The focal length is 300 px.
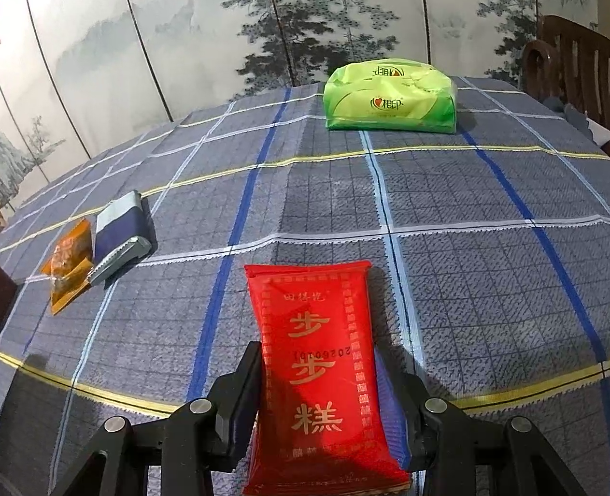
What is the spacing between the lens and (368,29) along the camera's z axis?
776 millimetres

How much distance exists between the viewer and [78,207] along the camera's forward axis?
35.3 cm

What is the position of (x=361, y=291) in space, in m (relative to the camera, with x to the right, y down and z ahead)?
(0.025, 0.019, 0.128)

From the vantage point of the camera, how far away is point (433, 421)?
2.49 inches

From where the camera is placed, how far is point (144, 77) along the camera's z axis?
869 mm

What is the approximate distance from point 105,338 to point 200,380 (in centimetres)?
9.1

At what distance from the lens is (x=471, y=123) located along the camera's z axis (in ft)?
0.905

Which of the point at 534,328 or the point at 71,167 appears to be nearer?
the point at 534,328

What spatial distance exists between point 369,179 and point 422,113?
0.105 m

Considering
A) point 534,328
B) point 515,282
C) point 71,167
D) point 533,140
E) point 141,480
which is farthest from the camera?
point 71,167

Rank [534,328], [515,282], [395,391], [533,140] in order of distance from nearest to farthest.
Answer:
[395,391], [534,328], [515,282], [533,140]

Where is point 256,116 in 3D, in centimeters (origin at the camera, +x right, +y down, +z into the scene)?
(-7.1, -19.1, 39.9)

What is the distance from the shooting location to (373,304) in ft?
0.472

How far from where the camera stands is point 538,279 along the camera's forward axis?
0.421ft

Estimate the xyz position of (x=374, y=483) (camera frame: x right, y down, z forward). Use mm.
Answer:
(22, 75, 72)

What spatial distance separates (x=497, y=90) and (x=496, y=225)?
1.240 ft

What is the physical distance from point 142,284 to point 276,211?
11.3 centimetres

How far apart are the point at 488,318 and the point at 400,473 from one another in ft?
0.284

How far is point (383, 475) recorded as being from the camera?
0.073 meters

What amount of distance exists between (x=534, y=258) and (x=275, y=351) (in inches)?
6.11

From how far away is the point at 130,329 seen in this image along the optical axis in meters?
0.165

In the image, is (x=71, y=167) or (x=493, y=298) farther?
(x=71, y=167)
